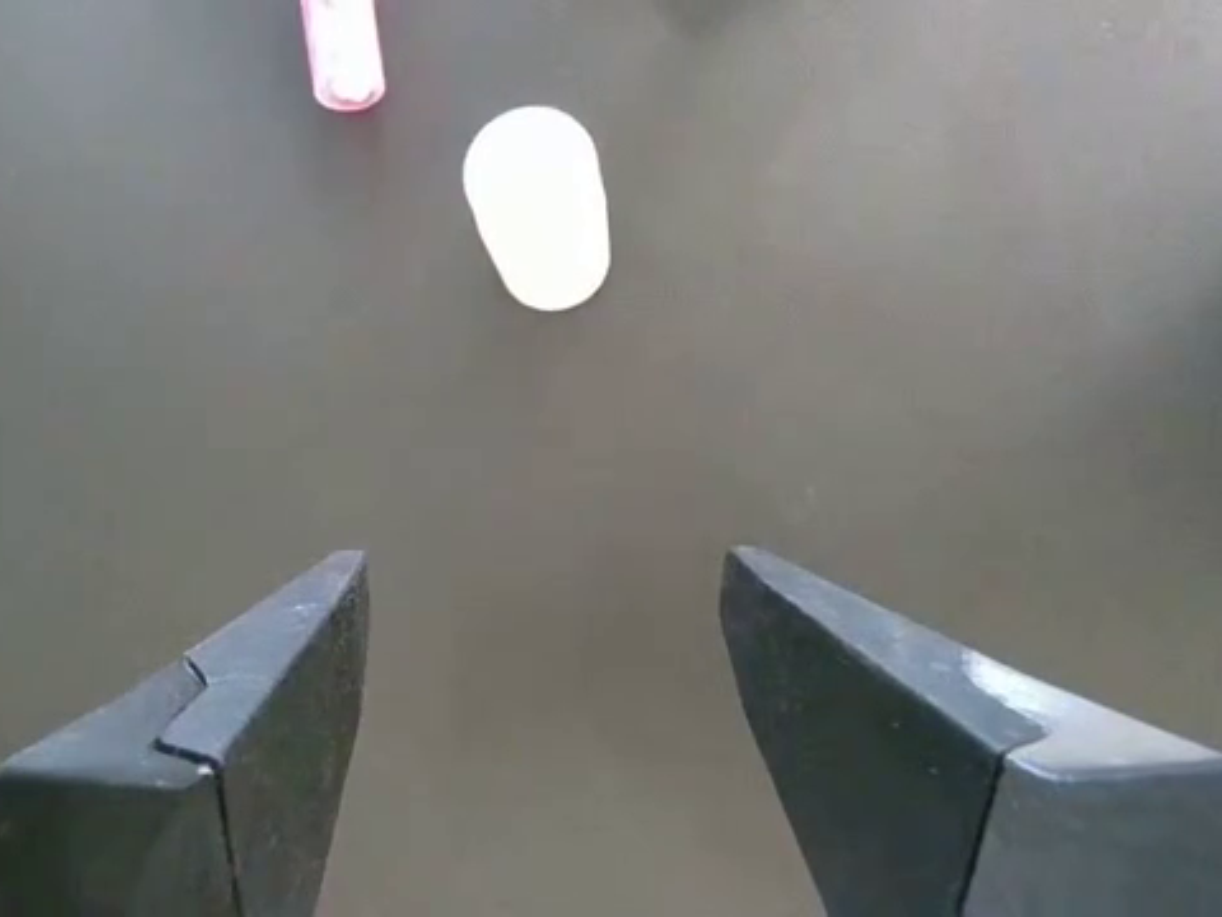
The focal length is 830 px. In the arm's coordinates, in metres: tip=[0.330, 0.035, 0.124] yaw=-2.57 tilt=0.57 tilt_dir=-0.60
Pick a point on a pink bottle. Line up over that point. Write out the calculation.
Pink bottle: at (357, 77)
Where the gripper would land: (637, 597)
Gap right in the image ≈ -0.081 m
Gap up in the image ≈ 0.159 m
Image right, in the arm's axes = (cos(yaw), sin(yaw)) = (cos(-2.57), sin(-2.57)) = (-0.841, -0.541)
Image up, in the arm's axes = (-sin(yaw), cos(yaw)) = (0.541, -0.841)
Move = gap right × image right + gap up × image up = -0.081 × (-0.841, -0.541) + 0.159 × (0.541, -0.841) = (0.154, -0.090) m
Goal = tip + move = (0.330, 0.035) + (0.154, -0.090) = (0.484, -0.055) m
Distance to move = √(0.154² + (-0.090)²) = 0.178 m
Lined up before moving (within 0.02 m)? 0.178 ≥ 0.02, so no
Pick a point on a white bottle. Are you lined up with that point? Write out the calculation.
White bottle: at (533, 182)
Where the gripper would land: (637, 597)
Gap right in the image ≈ -0.017 m
Gap up in the image ≈ 0.095 m
Image right, in the arm's axes = (cos(yaw), sin(yaw)) = (cos(-2.57), sin(-2.57)) = (-0.841, -0.541)
Image up, in the arm's axes = (-sin(yaw), cos(yaw)) = (0.541, -0.841)
Move = gap right × image right + gap up × image up = -0.017 × (-0.841, -0.541) + 0.095 × (0.541, -0.841) = (0.066, -0.071) m
Goal = tip + move = (0.330, 0.035) + (0.066, -0.071) = (0.396, -0.036) m
Distance to move = √(0.066² + (-0.071)²) = 0.097 m
Lined up (within 0.02 m)? 0.097 ≥ 0.02, so no
